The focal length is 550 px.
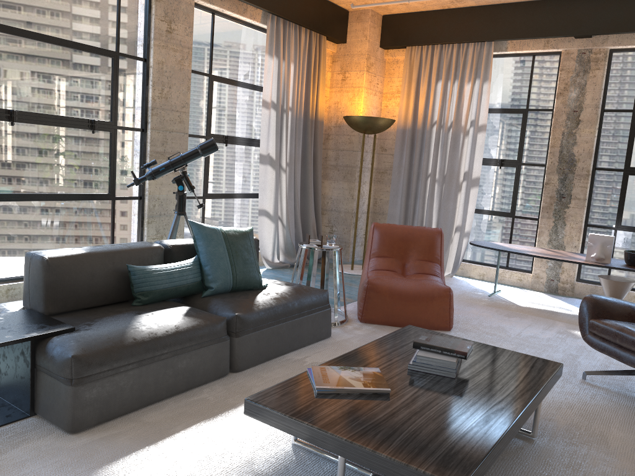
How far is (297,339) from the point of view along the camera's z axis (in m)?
3.69

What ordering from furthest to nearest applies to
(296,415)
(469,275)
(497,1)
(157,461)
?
(469,275)
(497,1)
(157,461)
(296,415)

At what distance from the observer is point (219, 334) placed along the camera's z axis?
121 inches

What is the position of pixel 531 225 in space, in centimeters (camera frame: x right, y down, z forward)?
(251, -14, 645)

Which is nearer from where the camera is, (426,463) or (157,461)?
(426,463)

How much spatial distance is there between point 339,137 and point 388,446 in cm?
568

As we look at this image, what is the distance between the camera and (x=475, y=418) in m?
2.17

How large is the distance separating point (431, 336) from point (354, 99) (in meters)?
4.80

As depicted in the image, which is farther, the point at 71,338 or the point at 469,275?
the point at 469,275

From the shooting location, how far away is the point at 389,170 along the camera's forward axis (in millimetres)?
7395

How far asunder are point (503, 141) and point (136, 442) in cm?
554

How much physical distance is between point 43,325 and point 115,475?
2.92 ft

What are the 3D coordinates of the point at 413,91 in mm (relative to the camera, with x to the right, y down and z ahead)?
(1201, -1838, 6893)

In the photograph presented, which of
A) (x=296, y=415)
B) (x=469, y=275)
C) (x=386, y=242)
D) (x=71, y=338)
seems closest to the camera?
(x=296, y=415)

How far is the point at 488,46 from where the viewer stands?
6.38 meters

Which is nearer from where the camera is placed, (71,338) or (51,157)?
(71,338)

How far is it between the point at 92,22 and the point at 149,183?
143 cm

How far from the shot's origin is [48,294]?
112 inches

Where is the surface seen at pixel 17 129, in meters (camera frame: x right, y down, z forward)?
(-2.26, -0.82, 4.14)

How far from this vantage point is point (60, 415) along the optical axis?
2.42 metres

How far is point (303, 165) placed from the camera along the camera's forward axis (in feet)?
22.1

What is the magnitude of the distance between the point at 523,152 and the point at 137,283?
494 cm

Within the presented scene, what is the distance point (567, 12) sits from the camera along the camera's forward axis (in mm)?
5826
